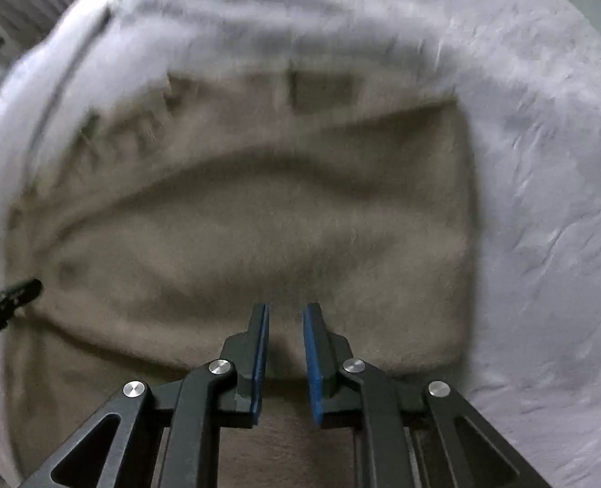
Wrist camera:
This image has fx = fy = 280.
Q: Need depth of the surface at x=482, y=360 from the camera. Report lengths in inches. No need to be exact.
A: I'd say 4 in.
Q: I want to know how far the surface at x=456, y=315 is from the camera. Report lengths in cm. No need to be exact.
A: That's 11 cm.
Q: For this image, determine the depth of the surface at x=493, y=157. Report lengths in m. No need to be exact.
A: 0.12 m.
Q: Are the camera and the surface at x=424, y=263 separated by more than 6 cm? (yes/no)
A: yes
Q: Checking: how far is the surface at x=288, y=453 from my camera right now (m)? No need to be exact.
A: About 0.11 m.
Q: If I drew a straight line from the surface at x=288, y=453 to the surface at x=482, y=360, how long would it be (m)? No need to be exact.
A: It comes to 0.10 m.
